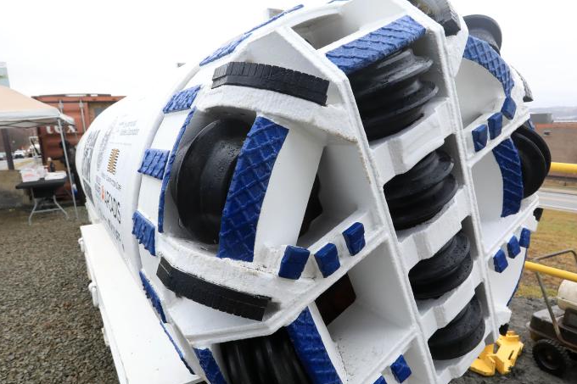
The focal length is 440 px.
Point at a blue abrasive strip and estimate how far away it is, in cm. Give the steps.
Location: (249, 190)
Endpoints: (230, 258), (267, 119)
Size in the image = √((267 − 230)² + (258 − 119)²) = 144 px
True size ≈ 52.3 cm
Distance from the camera = focal length × true size ÷ size in the image = 440 × 52.3 ÷ 144 = 159.8 cm
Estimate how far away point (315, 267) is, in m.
1.614
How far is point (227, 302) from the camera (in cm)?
158.1
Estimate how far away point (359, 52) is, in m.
1.617
